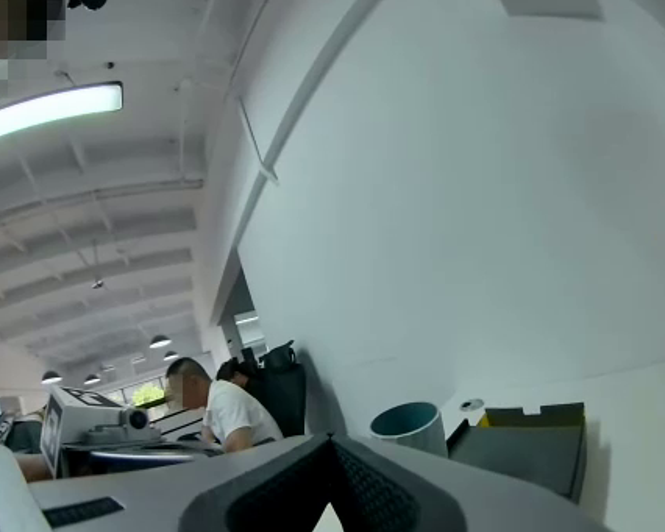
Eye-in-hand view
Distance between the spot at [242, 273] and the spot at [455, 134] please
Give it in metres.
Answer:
Approx. 2.62 meters.
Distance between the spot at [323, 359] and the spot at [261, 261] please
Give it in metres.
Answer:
Approx. 0.87 meters.
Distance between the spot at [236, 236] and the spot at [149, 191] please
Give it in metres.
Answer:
Approx. 1.50 meters.
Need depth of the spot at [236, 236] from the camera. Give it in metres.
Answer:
Approx. 1.93 meters.
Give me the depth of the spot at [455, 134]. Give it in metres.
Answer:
Approx. 0.56 meters.
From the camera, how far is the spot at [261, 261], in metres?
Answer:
Approx. 1.71 meters.
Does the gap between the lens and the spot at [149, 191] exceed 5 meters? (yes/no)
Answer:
No.
